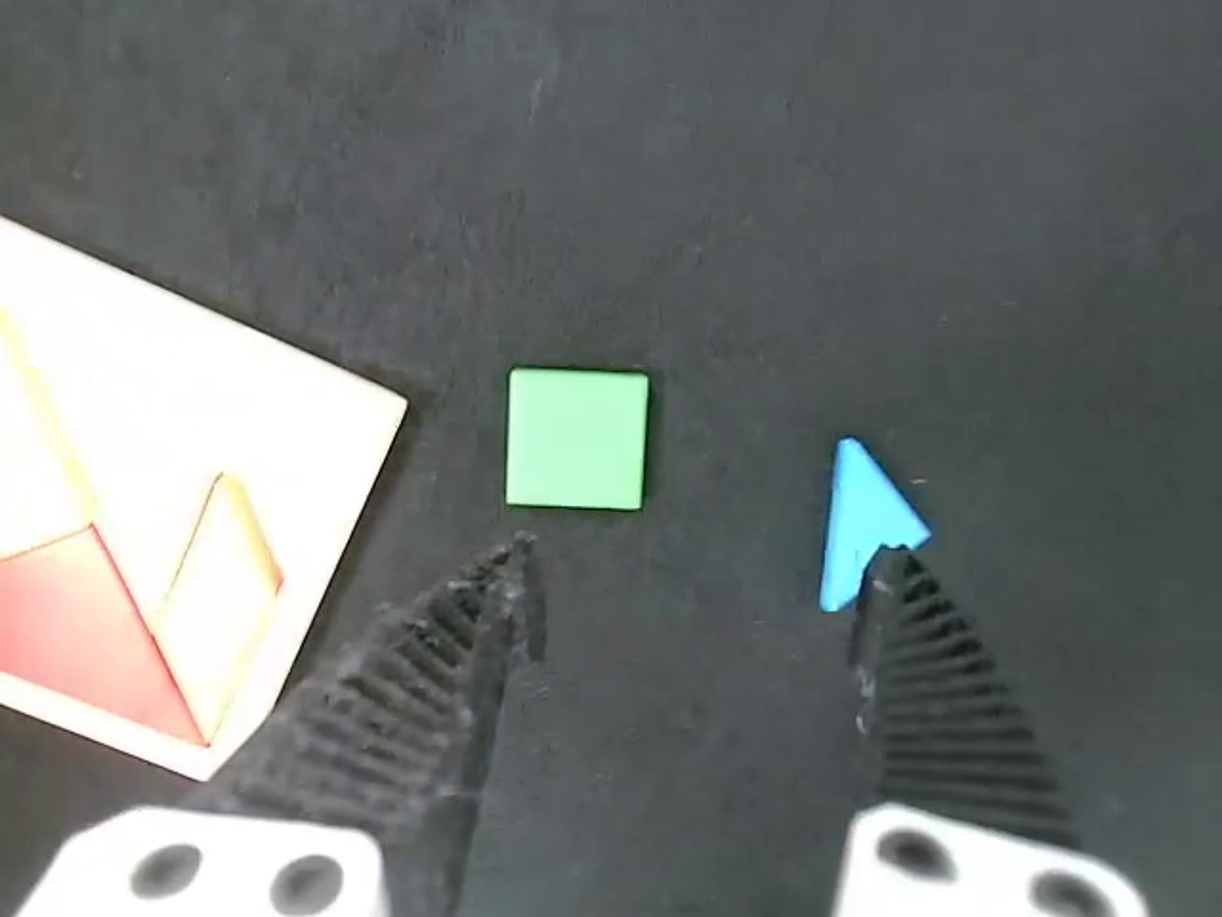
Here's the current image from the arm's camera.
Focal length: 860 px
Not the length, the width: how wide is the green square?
37 millimetres.

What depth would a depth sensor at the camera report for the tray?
229 millimetres.

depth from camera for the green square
227 millimetres.

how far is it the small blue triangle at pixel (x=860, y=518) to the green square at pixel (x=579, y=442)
79 millimetres.

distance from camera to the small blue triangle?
234 millimetres.

